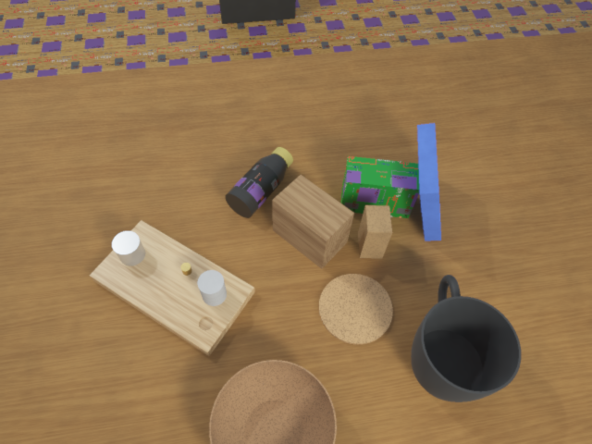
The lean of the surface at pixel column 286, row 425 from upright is 90 degrees.
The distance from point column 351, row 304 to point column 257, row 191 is 18.6 cm.
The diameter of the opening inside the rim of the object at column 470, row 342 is 9.4 cm.
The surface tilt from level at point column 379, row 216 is 0 degrees.
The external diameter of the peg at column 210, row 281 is 2.9 cm.
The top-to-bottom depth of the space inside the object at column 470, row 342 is 7.7 cm.
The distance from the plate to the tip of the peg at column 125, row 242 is 3.0 cm.
